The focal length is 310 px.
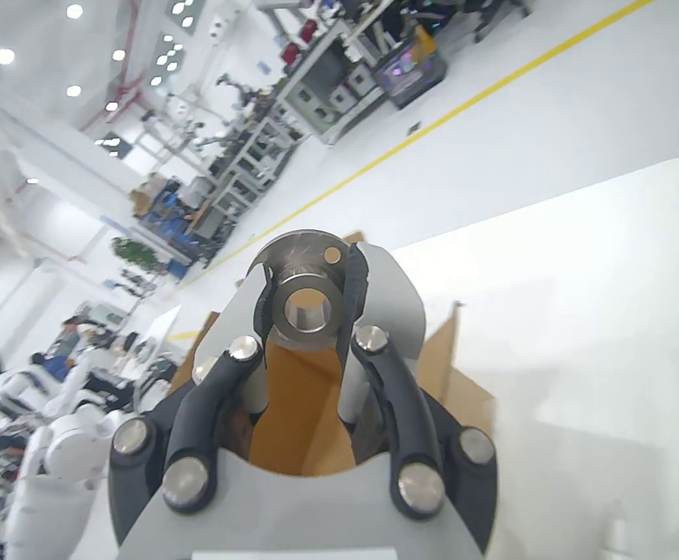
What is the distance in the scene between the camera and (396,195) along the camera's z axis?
6.763ft

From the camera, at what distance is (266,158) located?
517.5 centimetres

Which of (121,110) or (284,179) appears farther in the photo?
(121,110)

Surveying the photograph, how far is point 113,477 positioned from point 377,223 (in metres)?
2.046

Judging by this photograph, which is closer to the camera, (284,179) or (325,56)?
(325,56)

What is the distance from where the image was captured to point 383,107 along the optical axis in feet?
10.333

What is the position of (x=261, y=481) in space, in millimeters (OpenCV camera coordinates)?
(-15, 38, 58)

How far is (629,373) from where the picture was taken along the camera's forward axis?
0.302 meters

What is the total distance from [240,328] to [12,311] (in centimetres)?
789.4

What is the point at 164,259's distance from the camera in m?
5.461

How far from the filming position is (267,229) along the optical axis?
13.090ft

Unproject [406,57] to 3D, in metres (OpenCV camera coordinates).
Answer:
(0.542, -1.815, 2.484)

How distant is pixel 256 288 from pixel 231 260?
186.38 inches

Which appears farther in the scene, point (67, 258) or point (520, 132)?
point (67, 258)

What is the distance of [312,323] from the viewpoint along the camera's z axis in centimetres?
12.5

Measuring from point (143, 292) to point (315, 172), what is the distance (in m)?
4.341

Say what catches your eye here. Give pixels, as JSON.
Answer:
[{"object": "short metal cylinder", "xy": [303, 303]}]

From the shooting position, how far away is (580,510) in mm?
276
